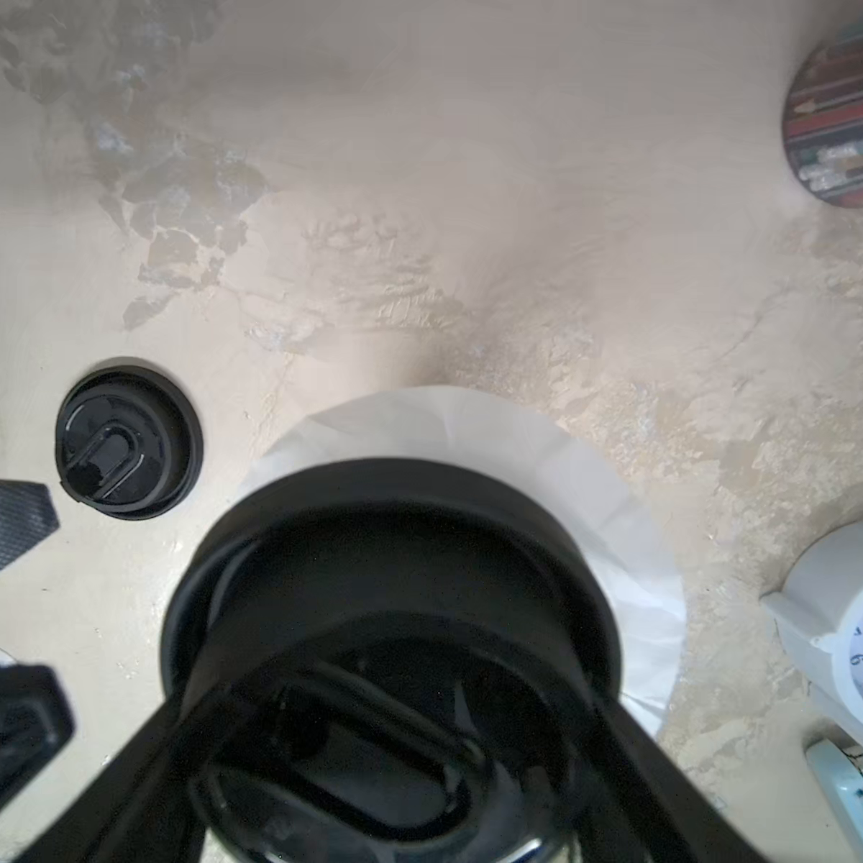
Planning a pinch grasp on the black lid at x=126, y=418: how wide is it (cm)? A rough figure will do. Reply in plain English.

The black lid at x=126, y=418 is approximately 8 centimetres in width.

